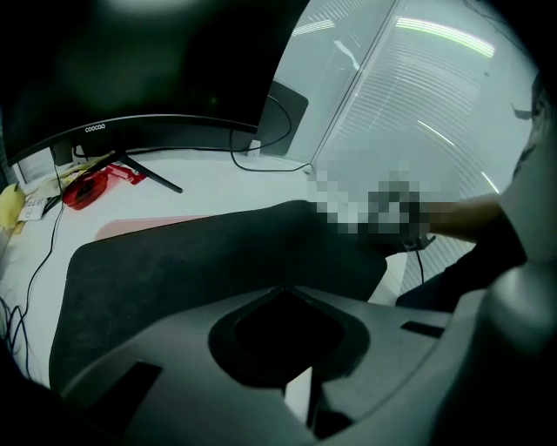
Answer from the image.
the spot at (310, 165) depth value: 624 mm.
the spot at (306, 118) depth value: 453 mm.
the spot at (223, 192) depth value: 243 mm.
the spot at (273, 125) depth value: 384 mm.
